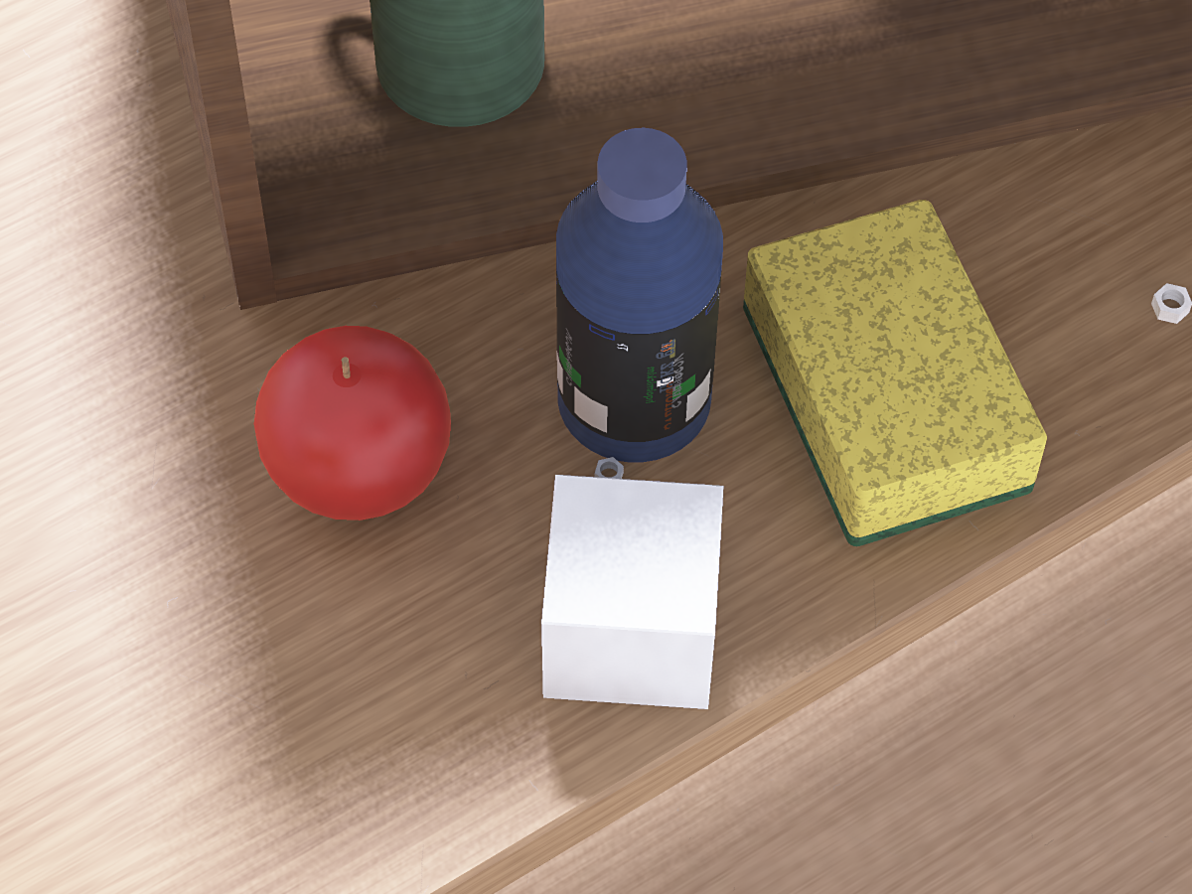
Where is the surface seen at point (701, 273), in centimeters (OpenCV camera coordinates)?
(3.6, -6.0, 101.2)

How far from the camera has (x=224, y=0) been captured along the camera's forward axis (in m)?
0.976

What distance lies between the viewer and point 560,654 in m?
1.017

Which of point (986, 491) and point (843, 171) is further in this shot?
point (843, 171)

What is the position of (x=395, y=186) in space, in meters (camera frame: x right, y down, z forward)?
(-0.078, -0.102, 1.144)

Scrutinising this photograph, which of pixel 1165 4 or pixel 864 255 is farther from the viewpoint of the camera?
pixel 1165 4

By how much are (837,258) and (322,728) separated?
26.0 cm

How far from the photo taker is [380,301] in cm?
113.4

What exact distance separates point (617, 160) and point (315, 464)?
0.157 metres

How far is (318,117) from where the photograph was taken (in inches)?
45.71

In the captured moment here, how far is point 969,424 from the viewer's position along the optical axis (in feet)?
3.485

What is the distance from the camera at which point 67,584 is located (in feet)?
3.512

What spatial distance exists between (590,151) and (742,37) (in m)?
0.084

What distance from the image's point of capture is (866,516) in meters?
1.060

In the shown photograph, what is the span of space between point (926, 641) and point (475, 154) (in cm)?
78.2

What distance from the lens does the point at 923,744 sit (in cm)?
181.5

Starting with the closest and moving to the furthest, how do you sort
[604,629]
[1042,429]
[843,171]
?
[604,629] → [1042,429] → [843,171]
